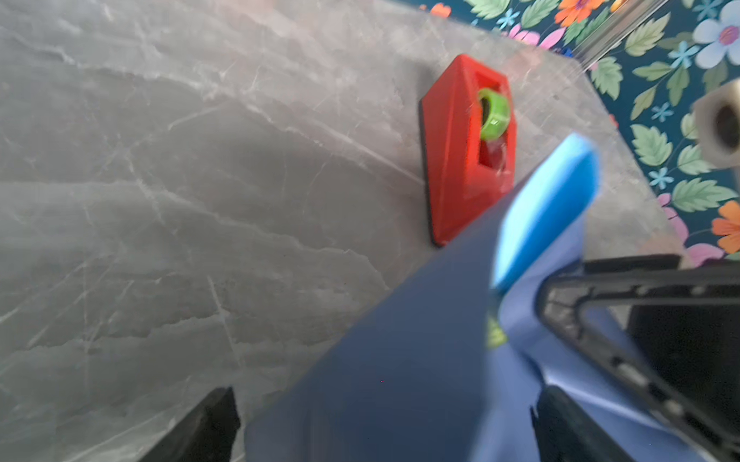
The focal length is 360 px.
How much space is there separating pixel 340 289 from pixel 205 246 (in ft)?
0.28

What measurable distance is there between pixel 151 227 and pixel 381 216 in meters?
0.15

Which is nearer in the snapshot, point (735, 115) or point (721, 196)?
point (735, 115)

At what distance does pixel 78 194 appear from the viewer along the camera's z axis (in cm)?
20.0

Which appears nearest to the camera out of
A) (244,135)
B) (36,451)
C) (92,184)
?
(36,451)

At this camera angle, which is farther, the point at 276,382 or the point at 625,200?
the point at 625,200

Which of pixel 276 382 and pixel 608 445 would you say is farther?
pixel 276 382

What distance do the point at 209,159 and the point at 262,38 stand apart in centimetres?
12.5

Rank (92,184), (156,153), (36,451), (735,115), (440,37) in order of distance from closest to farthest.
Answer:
(735,115)
(36,451)
(92,184)
(156,153)
(440,37)

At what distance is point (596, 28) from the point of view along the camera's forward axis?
0.61 meters

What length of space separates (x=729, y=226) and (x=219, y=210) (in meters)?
0.70

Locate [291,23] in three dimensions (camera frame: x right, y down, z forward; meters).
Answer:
(-0.072, -0.178, 0.322)

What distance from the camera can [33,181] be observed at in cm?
19.4

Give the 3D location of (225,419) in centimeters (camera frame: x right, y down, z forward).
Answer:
(-3.5, 4.2, 9.3)

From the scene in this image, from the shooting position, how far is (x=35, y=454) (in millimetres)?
161

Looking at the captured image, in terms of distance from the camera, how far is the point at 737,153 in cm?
14.2

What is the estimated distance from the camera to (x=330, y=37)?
33.8cm

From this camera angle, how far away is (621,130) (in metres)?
0.62

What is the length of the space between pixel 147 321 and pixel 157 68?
0.16m

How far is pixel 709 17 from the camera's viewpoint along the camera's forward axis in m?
0.50

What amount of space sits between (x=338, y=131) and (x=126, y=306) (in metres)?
0.18

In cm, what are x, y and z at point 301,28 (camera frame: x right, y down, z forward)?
(-6.3, -17.6, 32.5)

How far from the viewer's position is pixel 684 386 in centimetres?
12.7
